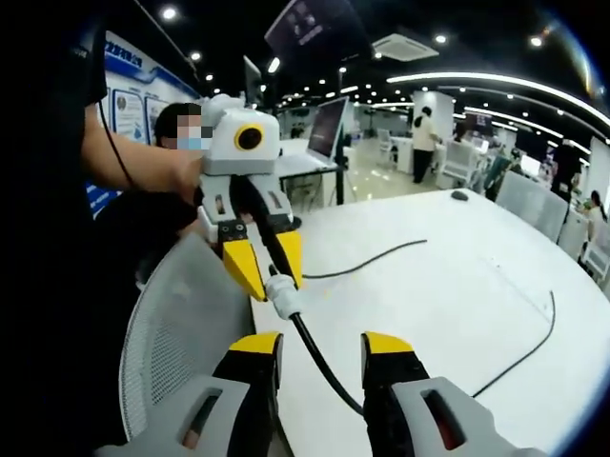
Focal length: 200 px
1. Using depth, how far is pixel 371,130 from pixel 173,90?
4.93 meters.
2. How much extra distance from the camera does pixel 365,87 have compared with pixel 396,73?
1.10 meters.
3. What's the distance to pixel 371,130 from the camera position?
4.99 meters.
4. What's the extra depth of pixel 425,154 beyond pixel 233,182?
2.82 meters.
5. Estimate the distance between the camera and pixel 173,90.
1.93 meters.
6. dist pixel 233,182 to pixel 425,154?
3.78 meters.
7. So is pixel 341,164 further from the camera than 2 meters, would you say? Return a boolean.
False
